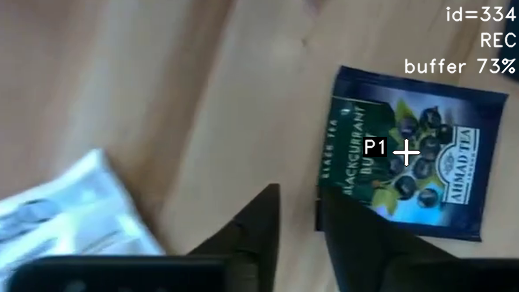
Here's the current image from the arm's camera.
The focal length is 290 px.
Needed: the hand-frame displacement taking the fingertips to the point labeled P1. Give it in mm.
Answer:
right: 43 / up: 13 / forward: 17
